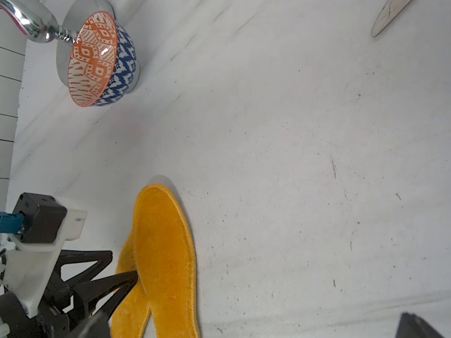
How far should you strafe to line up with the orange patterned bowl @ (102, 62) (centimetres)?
left 23 cm

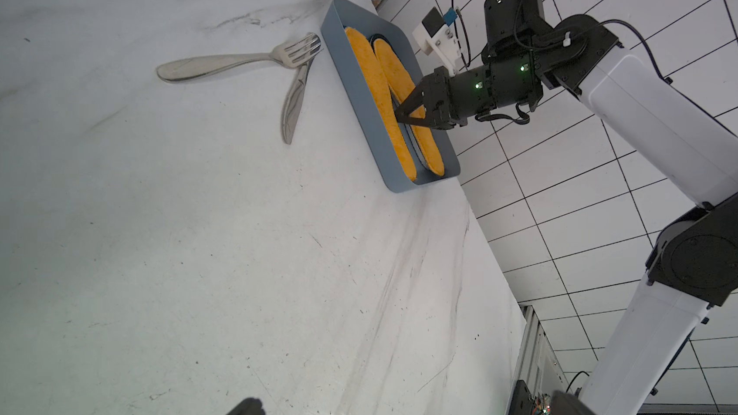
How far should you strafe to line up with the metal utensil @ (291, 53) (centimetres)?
left 13 cm

